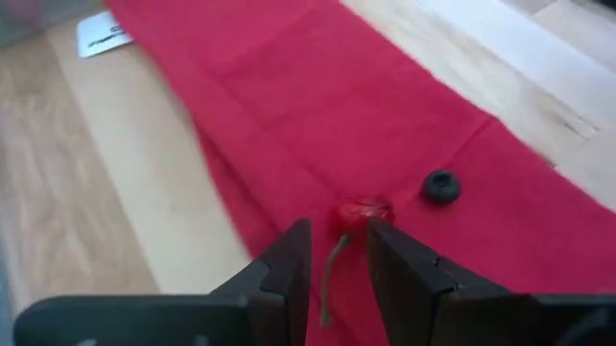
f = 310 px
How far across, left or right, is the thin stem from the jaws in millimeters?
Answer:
4 millimeters to the right
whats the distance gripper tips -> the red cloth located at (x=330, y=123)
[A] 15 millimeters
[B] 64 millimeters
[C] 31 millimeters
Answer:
[B]
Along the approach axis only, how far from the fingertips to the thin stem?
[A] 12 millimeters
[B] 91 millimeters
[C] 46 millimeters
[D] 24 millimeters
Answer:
[A]
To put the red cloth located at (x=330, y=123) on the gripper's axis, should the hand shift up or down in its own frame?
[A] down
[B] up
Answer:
[B]
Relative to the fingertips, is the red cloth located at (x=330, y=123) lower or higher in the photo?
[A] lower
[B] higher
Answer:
[B]
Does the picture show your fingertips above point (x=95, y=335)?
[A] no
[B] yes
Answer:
[B]
